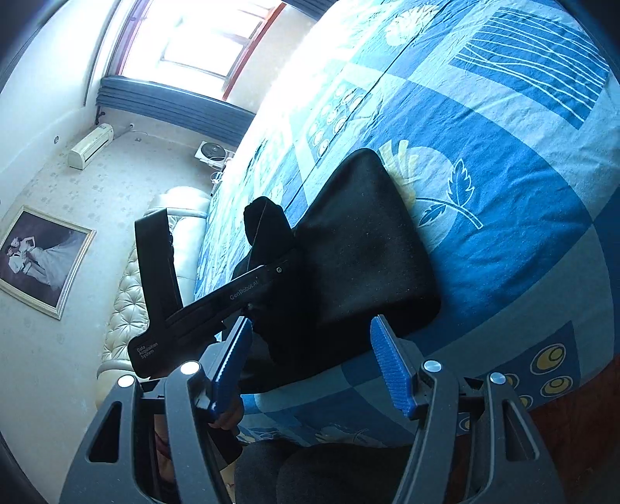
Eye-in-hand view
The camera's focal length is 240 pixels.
I need to know which is nearer the camera, point (435, 140) or point (426, 380). point (426, 380)
Given point (362, 438) and point (125, 246), return the one farther from the camera. Farther: point (125, 246)
Find the real distance, not the image one, between point (125, 246) and point (163, 312). Answer in meters. I get 2.016m.
depth of point (223, 199)
Answer in meters. I'd say 1.308m.
